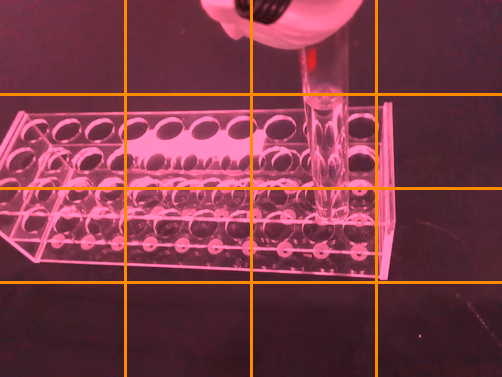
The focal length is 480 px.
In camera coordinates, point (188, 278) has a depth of thirty-two centimetres.
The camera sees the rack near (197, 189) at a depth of thirty-one centimetres.
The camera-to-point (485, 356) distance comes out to twenty-seven centimetres.
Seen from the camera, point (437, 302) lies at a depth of twenty-nine centimetres.
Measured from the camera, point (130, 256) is thirty-four centimetres away.
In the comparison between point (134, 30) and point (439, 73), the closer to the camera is point (439, 73).
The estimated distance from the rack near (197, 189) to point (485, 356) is nineteen centimetres.
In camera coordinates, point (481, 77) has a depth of thirty-eight centimetres.
